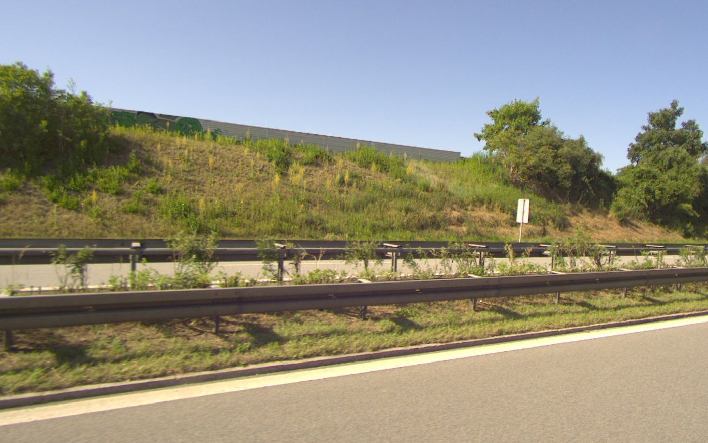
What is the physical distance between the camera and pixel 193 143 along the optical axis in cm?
2753

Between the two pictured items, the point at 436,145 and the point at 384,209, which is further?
the point at 436,145

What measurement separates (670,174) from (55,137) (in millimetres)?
52554

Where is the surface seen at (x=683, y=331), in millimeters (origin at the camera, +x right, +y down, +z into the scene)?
(4973, 1594, 7374)

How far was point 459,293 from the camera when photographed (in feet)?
23.7

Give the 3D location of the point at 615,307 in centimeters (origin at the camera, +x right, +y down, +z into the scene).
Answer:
(458, 144, 861)

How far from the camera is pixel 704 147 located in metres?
59.6

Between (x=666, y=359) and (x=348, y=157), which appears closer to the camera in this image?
(x=666, y=359)

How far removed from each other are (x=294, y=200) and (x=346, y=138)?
9.94 m

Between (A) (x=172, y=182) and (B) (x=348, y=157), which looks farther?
(B) (x=348, y=157)

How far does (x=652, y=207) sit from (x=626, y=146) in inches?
723

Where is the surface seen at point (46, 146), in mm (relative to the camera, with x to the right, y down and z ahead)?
(-13683, -3208, 22515)

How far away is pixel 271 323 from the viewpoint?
6.16 m

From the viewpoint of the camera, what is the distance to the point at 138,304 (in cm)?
512

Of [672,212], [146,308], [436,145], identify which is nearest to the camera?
[146,308]

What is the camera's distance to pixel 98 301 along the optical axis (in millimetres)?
4961

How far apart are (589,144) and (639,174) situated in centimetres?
526

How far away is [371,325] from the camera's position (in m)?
6.49

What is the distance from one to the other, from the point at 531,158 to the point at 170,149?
2570cm

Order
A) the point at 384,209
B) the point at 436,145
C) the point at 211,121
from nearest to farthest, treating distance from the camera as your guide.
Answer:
the point at 384,209, the point at 211,121, the point at 436,145

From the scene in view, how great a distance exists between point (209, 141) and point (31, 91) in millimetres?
8552

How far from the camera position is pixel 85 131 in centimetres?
2355

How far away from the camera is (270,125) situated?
31.7 m
